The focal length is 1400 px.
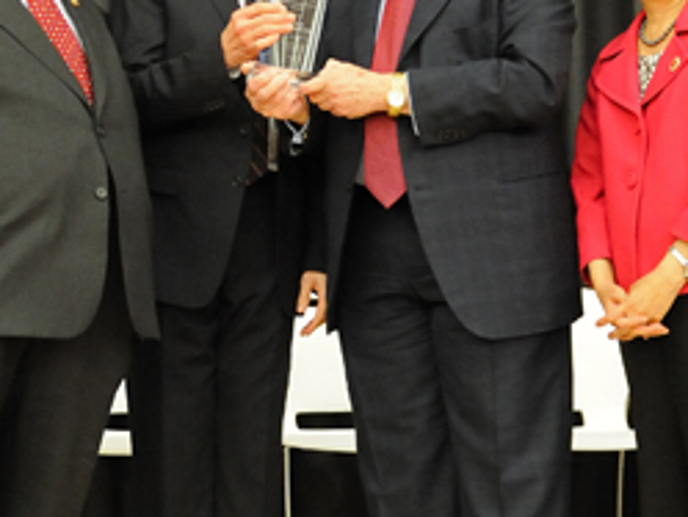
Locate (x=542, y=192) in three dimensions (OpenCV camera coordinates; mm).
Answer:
(364, -122, 2598)

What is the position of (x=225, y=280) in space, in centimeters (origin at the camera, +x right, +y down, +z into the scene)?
(-23, 4, 276)

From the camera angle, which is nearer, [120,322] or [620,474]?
[120,322]

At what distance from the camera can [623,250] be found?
249cm

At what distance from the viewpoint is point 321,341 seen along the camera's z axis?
13.6ft

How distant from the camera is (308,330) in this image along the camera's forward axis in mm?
2911

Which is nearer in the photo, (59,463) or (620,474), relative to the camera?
(59,463)

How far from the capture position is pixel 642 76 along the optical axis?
2528mm

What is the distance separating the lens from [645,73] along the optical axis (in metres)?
2.53

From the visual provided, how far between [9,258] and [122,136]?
0.34m

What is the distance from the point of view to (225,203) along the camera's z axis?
8.88 ft

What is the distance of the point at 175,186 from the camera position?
2.75 m

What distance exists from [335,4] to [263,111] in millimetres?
425

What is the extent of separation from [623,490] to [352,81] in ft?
7.23

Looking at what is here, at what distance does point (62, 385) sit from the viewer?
2.52 m

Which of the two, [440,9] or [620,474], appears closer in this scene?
[440,9]

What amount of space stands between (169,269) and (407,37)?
25.2 inches

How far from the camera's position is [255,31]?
2419mm

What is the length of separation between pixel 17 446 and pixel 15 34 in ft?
2.44

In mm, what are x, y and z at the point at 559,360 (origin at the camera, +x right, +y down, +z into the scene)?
(394, 188, 2601)

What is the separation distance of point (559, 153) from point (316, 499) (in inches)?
74.9
